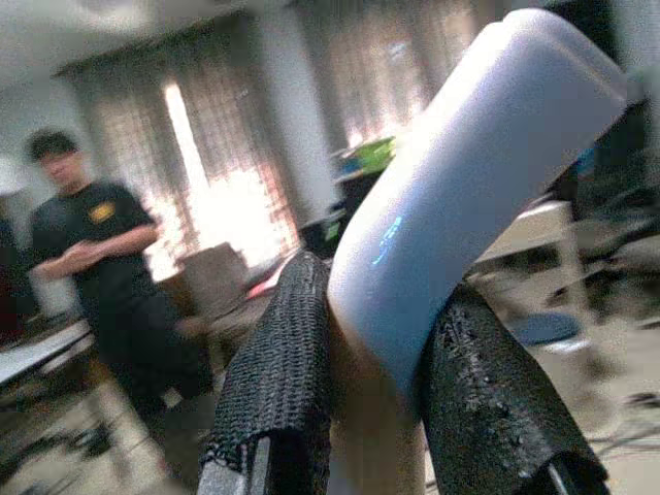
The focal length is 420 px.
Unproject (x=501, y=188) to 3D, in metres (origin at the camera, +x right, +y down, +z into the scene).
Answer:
(0.030, -0.009, 0.071)

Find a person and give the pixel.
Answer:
[104,290]

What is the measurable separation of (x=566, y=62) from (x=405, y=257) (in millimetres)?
41

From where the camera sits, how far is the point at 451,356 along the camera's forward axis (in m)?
0.066

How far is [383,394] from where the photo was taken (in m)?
0.078

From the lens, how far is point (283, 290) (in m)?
0.083

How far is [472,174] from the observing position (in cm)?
7.0

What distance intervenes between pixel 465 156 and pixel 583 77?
0.022 m

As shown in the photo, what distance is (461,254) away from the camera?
7.2 centimetres

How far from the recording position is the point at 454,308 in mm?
74

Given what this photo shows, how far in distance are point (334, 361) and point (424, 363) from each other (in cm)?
1.6

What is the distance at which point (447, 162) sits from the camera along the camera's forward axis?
71mm

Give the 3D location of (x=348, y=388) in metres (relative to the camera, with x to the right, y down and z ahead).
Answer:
(0.004, 0.028, 0.079)

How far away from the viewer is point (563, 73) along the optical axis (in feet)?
0.221
